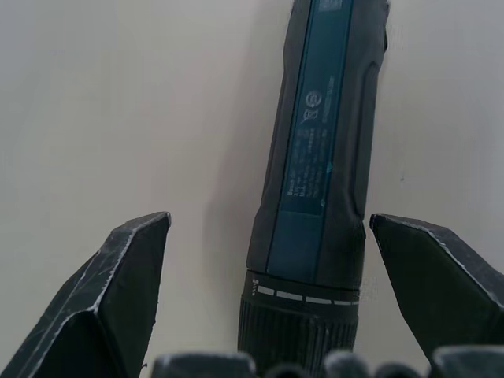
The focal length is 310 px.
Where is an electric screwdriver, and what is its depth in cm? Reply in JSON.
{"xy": [305, 259], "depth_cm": 9.0}
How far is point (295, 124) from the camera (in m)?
0.099
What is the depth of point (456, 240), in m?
0.071
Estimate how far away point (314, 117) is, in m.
0.097
